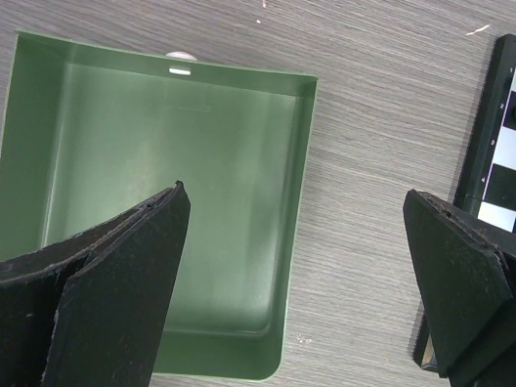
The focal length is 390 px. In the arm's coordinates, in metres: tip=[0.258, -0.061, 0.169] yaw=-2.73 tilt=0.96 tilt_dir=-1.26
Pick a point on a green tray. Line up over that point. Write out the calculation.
Green tray: pixel (107, 125)
Going straight down, the gripper lands at: (270, 193)
Error right in the image ≈ -0.122 m
Error up in the image ≈ 0.050 m
Image right, in the arm's axes = (cos(yaw), sin(yaw)) = (cos(-2.73), sin(-2.73)) = (-0.916, -0.400)
Image up, in the arm's axes = (-sin(yaw), cos(yaw)) = (0.400, -0.916)
Move = error right · image right + error up · image up = -0.122 · (-0.916, -0.400) + 0.050 · (0.400, -0.916) = (0.132, 0.003) m
New position = tip + move = (0.258, -0.061) + (0.132, 0.003) = (0.390, -0.058) m
Distance to move = √(0.132² + 0.003²) = 0.132 m
Lined up before the move (within 0.02 m)? 0.132 ≥ 0.02, so no
